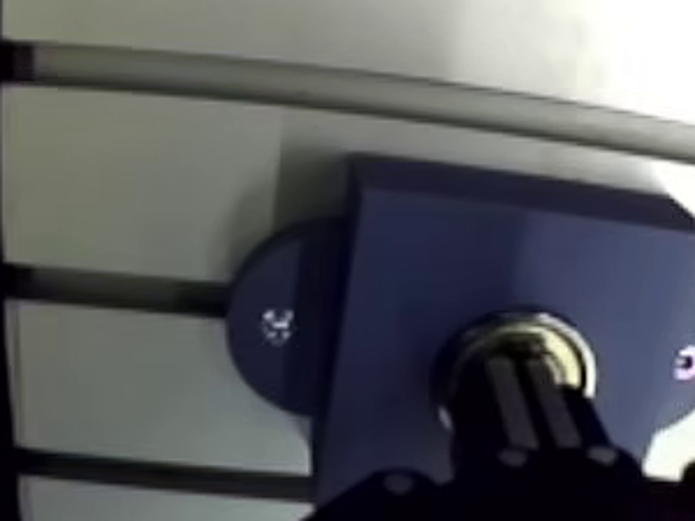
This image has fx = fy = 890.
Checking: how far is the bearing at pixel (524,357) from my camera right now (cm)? ~17.2 cm
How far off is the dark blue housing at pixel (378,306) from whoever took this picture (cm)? ~17.2 cm
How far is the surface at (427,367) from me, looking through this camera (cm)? ~17.7 cm
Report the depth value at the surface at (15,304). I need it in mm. ~194 mm
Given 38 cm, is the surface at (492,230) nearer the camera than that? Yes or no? yes
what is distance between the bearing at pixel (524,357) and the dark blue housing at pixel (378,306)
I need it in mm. ~30 mm
